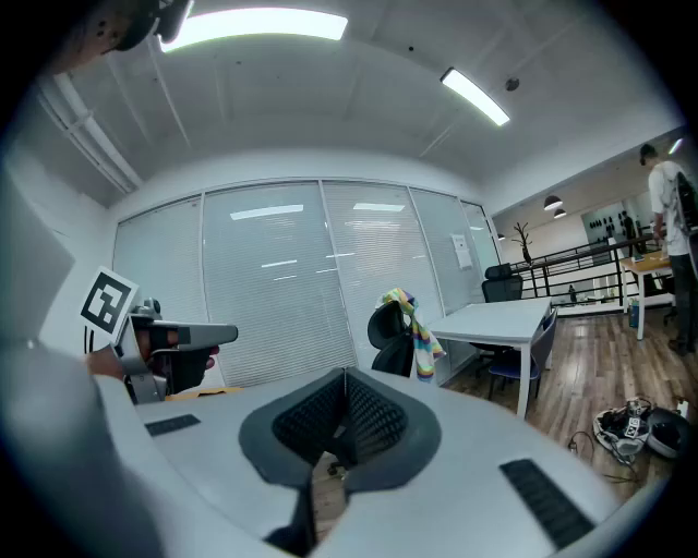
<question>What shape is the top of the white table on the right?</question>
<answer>Rectangular</answer>
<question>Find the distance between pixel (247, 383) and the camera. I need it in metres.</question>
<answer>1.01</answer>
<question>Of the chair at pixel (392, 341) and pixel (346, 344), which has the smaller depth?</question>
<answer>chair at pixel (392, 341)</answer>
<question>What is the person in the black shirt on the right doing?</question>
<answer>The person's shirt is white, not black, and they are standing by a table.</answer>
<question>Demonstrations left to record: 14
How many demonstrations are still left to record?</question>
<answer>There are 14 demonstrations left to record.</answer>
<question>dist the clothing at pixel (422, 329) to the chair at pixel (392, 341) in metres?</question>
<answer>0.12</answer>
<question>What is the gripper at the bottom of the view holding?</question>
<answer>The gripper isn't holding anything.</answer>
